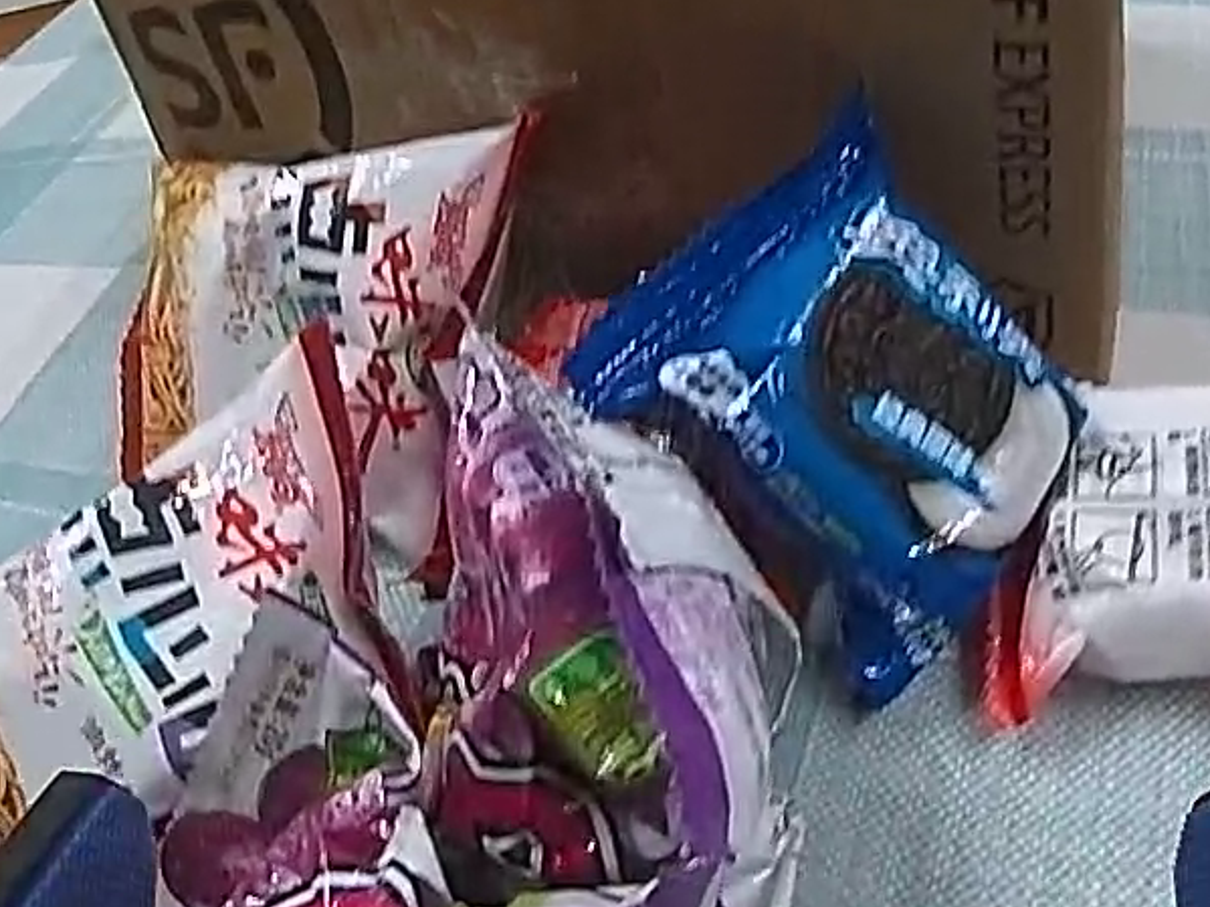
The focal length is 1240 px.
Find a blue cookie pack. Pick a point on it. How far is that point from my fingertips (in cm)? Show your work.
Where the fingertips would meet: at (680, 789), depth ≈ 12.9 cm
Blue cookie pack: at (883, 431), depth ≈ 17.3 cm
Forward = object depth − fingertip depth = 17.3 − 12.9 = 4.4 cm
Right of the fingertips ≈ 2.9 cm
Down from the fingertips ≈ -3.9 cm
Total distance = √(forward² + right² + down²) = √(4.4² + 2.9² + (-3.9)²) = 6.6 cm
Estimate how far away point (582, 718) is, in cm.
13.4
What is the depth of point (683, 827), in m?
0.118
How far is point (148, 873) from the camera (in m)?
0.103
